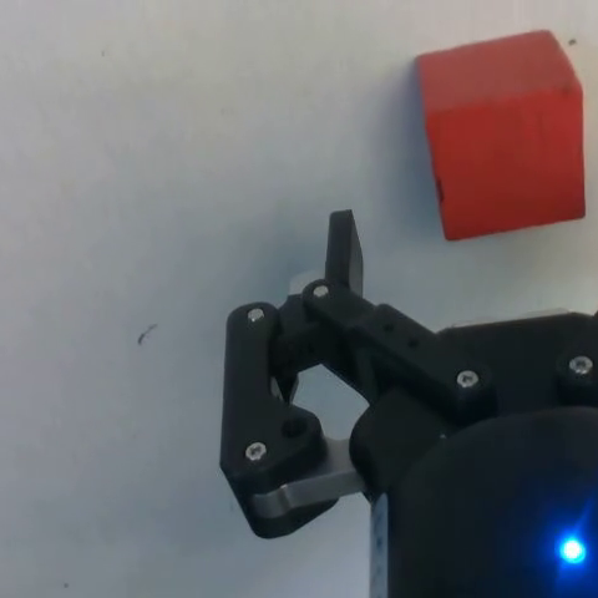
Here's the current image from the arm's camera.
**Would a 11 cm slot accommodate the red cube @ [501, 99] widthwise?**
Yes

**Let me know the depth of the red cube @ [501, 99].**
23.3 cm.

